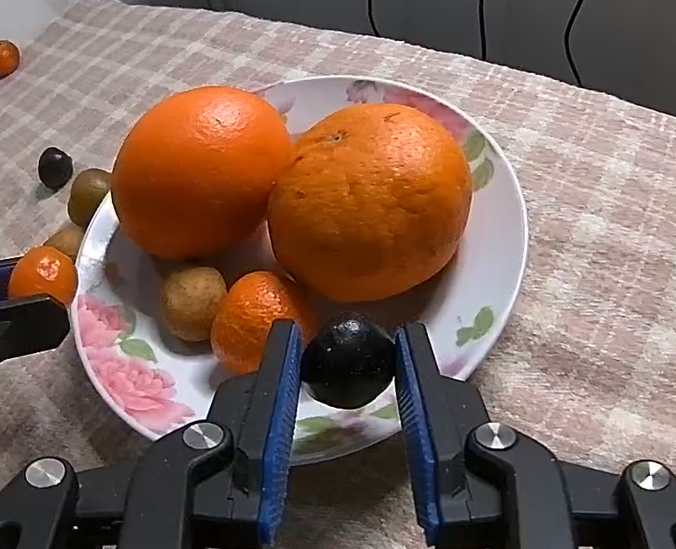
Input: For my depth test, please say which of pixel [226, 351] and pixel [195, 440] is the farther object.
Output: pixel [226, 351]
Input: Camera distance of pixel [319, 466]? Report lengths in inches.
Output: 6.6 in
Input: the depth at pixel [590, 219]? Report lengths in inches.
Output: 7.9 in
Input: what depth is pixel [650, 254] at
Report lengths in inches.
Output: 7.3 in
Input: Which one is less deep in the scene, pixel [645, 127] or pixel [298, 497]?
Output: pixel [298, 497]
